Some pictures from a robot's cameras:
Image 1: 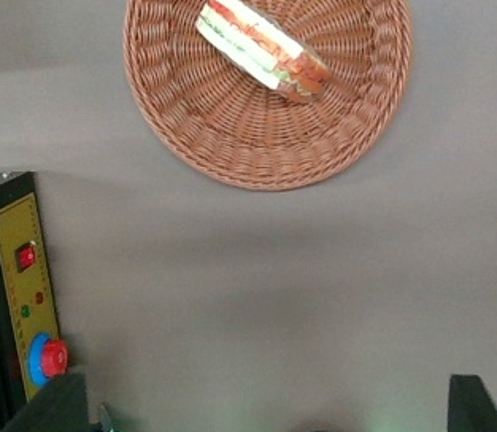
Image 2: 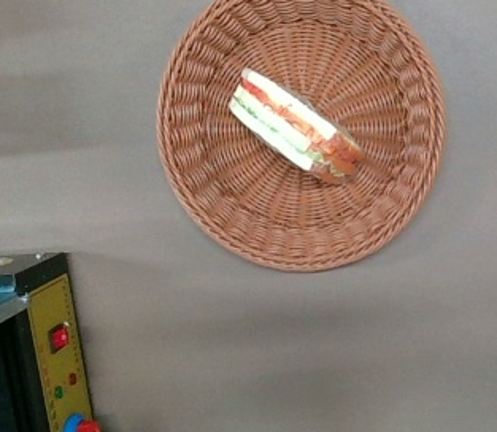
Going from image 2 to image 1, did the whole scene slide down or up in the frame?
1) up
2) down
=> 1) up
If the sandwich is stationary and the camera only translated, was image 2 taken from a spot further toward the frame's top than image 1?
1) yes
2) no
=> 1) yes
